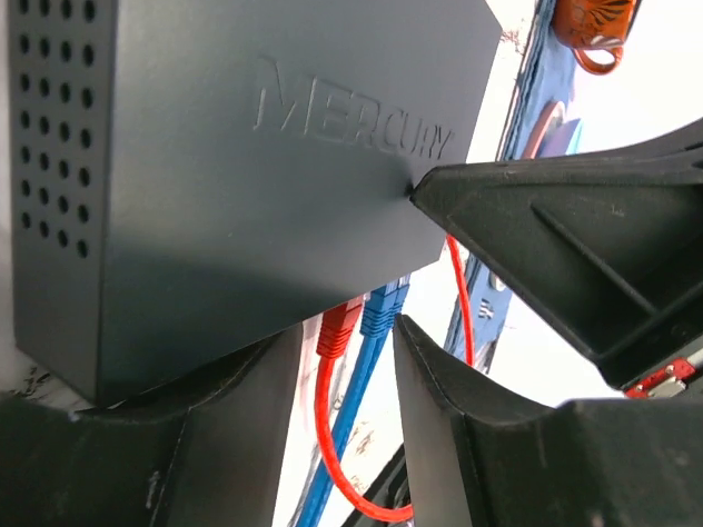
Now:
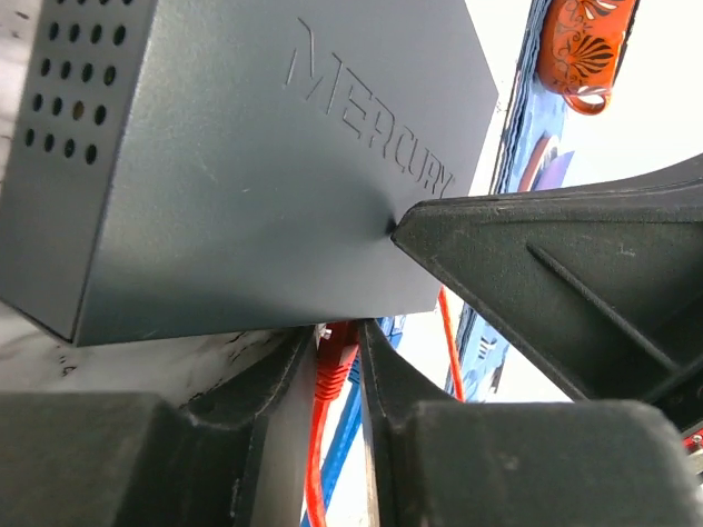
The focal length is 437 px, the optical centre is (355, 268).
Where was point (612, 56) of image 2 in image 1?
[628, 3]
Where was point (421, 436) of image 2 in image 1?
on the gripper
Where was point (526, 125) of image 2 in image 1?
[539, 76]
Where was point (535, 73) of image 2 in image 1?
[551, 23]
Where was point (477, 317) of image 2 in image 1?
[481, 267]
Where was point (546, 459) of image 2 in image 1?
on the gripper
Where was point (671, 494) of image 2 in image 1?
out of view
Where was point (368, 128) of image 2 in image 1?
moved
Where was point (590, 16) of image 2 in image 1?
out of view
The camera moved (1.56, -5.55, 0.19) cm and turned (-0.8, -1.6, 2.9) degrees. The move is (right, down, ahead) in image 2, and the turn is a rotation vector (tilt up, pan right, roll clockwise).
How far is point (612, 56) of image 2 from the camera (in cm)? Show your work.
Same point in image 1: (628, 3)
Lens distortion: small
With the camera's turn undone = (628, 3) rotated by (0.8, 1.6, -2.9) degrees = (633, -24)
Disparity in y = -24 − 56 = -80 px
Pixels from centre = -24 − 268 = -292 px
Depth = (focal length × move down − pixels from centre × move ahead) / disparity = (437 × (-5.55) − (-292) × 0.19) / (-80) = (-2425.35 − (-55.48)) / (-80) = -2369.87 / (-80) = 29.6 cm
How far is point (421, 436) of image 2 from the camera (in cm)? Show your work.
Same point in image 1: it moves with the camera, so can't triangulate
Depth ≈ 3.2 cm
